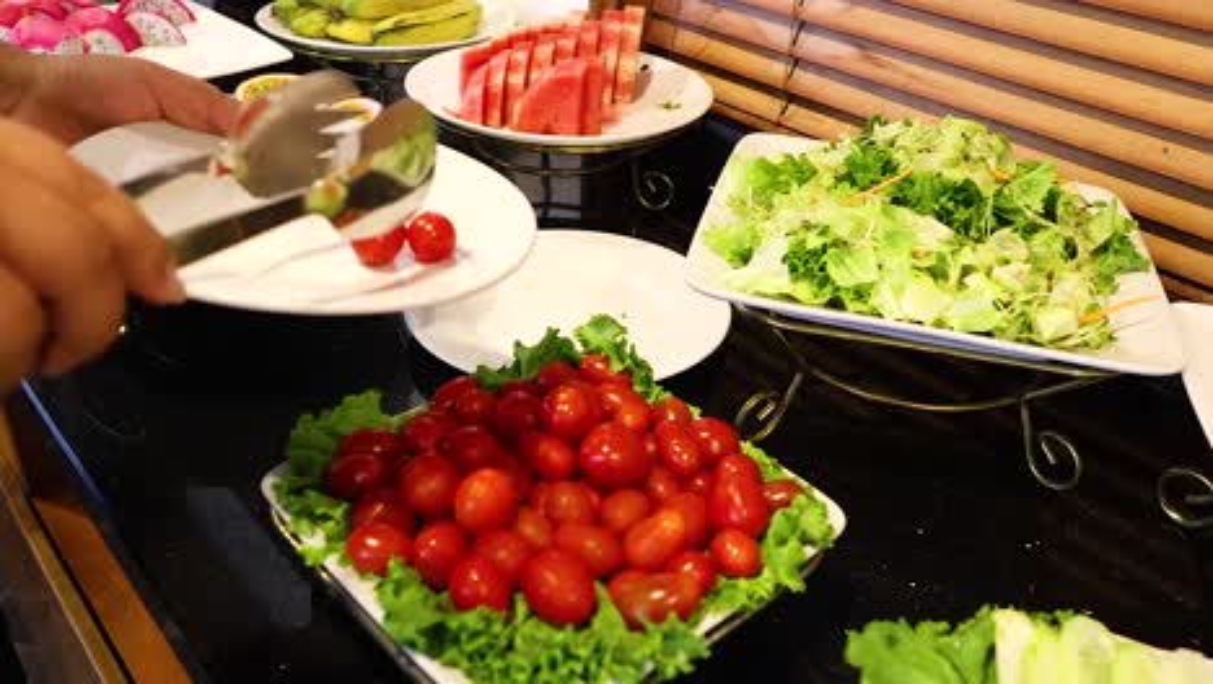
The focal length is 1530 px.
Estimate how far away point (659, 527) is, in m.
0.710
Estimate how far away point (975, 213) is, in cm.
92.2
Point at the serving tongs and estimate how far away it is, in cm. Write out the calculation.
Position in the image: (309, 167)
Edge pixels: (138, 200), (436, 138)
Size in pixels = √((436 − 138)² + (200 − 138)²) = 304 px
Real size ≈ 13.2 cm
Depth = focal length × real size ÷ size in pixels = 1530 × 13.2 ÷ 304 = 66.4 cm
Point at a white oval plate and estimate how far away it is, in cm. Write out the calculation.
Position in the image: (317, 244)
Edge pixels: (73, 151), (519, 260)
Size in pixels = √((519 − 73)² + (260 − 151)²) = 459 px
Real size ≈ 23.1 cm
Depth = focal length × real size ÷ size in pixels = 1530 × 23.1 ÷ 459 = 77.0 cm
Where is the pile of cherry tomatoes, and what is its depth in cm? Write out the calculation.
Position in the image: (558, 498)
Edge pixels: (325, 483), (786, 503)
Size in pixels = √((786 − 325)² + (503 − 483)²) = 461 px
Real size ≈ 22.0 cm
Depth = focal length × real size ÷ size in pixels = 1530 × 22.0 ÷ 461 = 73.0 cm
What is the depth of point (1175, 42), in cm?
90.0
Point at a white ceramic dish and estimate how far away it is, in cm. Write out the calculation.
Position in the image: (1118, 358)
Edge pixels: (698, 239), (1180, 353)
Size in pixels = √((1180 − 698)² + (353 − 239)²) = 495 px
Real size ≈ 26.6 cm
Depth = focal length × real size ÷ size in pixels = 1530 × 26.6 ÷ 495 = 82.2 cm
